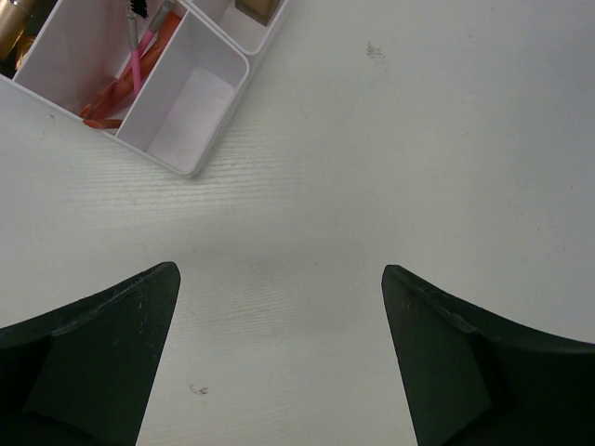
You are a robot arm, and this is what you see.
- From this vantage point, how far off is the spot at 581,61? Roughly is fine.
- In camera coordinates, the spot at 581,61 has a depth of 391 millimetres.
- What depth would a depth sensor at the camera report for the white box at 223,116? Roughly is fine.
- The distance between the lens and the white box at 223,116 is 264 millimetres.
- What's the depth to the spot at 480,224? Roughly is fine.
- The depth of the spot at 480,224 is 379 millimetres.
- The spot at 499,37: less than 300 millimetres from camera?
- no
- i need the depth for the spot at 287,139
Roughly is fine.
- From the viewpoint of this photo, the spot at 287,139 is 332 millimetres away.
